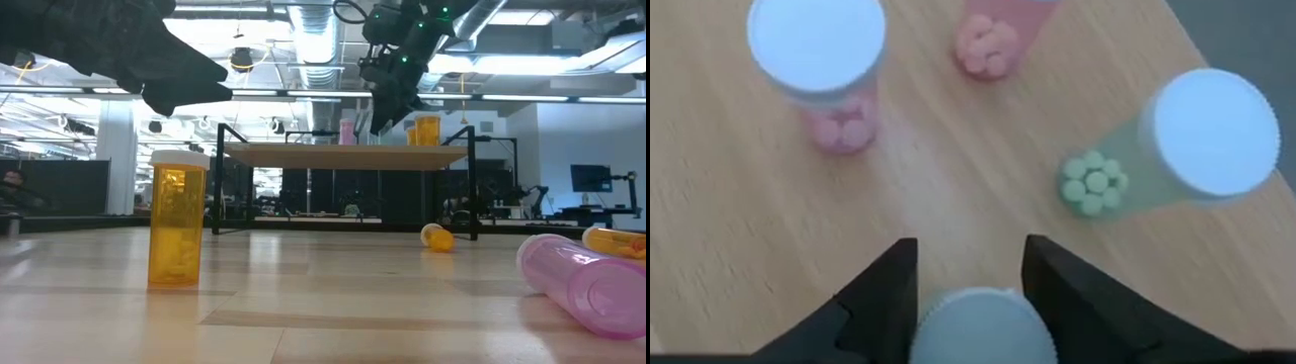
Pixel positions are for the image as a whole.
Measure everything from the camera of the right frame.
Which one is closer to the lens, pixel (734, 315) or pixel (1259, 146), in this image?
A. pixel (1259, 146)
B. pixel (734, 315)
A
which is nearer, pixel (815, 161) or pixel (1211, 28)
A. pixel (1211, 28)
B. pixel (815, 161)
B
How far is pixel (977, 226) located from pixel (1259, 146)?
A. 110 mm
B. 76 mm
B
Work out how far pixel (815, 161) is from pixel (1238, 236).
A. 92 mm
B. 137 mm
B
